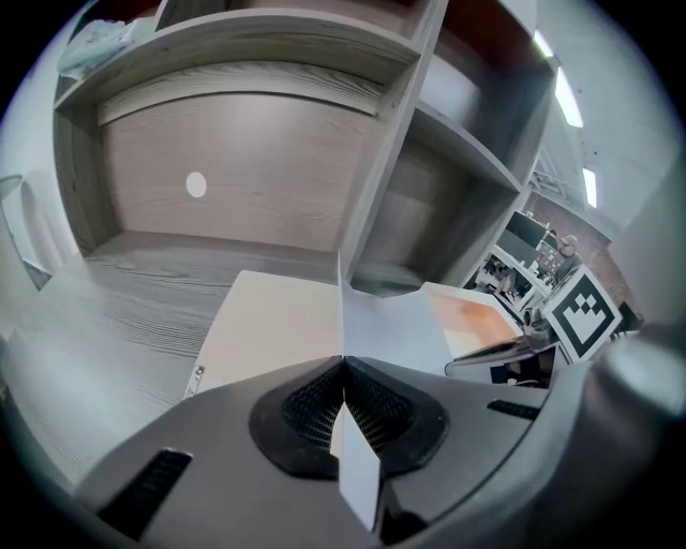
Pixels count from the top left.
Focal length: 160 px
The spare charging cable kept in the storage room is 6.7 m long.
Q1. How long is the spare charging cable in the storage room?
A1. The spare charging cable is 6.7 m long.

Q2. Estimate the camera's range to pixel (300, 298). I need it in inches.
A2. 8.7 inches.

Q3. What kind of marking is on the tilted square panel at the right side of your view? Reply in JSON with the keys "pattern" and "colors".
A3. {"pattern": "blocky fiducial-style marker", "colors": ["black", "white"]}

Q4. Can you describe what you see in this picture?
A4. A gripper is holding a thin white piece in front of a wooden shelving unit with a desk-like surface, while a cluttered workspace with ceiling lights is visible off to the right.

